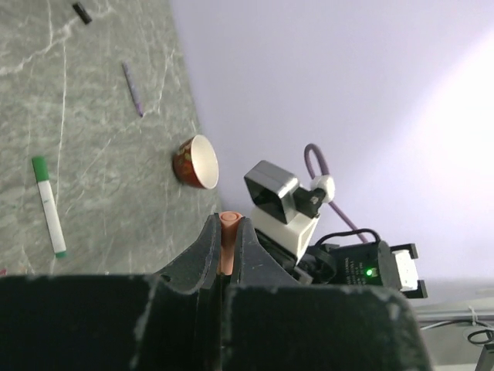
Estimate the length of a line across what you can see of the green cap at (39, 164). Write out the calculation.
Actual size ≈ 3.0 cm
Edge pixels: (37, 156), (43, 180)
Apparent size = √((43 - 37)² + (180 - 156)²) = 25 px
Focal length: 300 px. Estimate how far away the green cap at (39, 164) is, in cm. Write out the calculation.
Depth = focal length × actual size / apparent size = 300 × 3.0 / 25 = 36.0 cm
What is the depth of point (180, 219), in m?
0.621
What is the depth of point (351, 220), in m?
0.783
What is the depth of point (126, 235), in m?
0.473
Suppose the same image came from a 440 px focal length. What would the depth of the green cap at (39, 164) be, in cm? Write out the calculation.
Depth = focal length × actual size / apparent size = 440 × 3.0 / 25 = 52.8 cm
